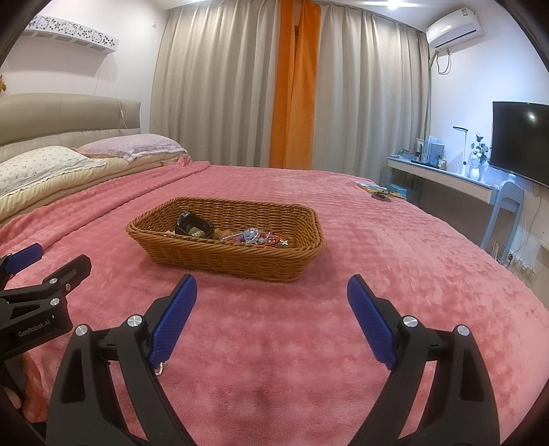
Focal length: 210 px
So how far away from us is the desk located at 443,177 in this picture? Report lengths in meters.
1.092 meters, roughly.
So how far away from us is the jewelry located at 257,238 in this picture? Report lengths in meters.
0.318 meters, roughly.
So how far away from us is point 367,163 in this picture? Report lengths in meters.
1.992 meters, roughly.
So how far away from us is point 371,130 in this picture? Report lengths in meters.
1.878 meters, roughly.
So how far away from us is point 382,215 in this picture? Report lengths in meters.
0.592 meters, roughly.
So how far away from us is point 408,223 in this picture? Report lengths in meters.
0.545 meters, roughly.
